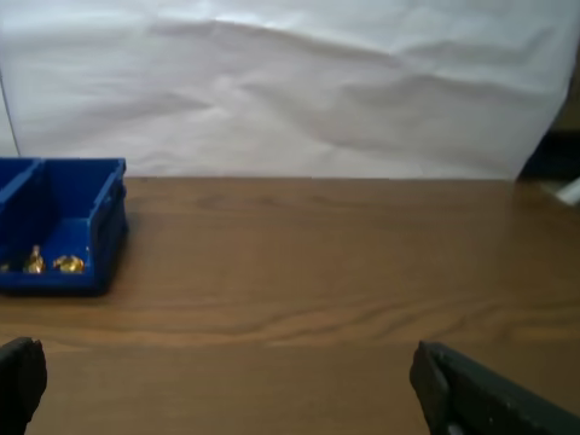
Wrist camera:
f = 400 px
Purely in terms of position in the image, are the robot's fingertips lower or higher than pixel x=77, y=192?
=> Lower.
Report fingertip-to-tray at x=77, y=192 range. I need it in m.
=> 0.424 meters.
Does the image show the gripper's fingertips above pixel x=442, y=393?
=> Yes.
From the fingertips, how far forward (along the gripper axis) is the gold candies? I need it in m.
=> 0.257 meters.
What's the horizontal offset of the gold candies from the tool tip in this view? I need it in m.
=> Left: 0.208 meters.
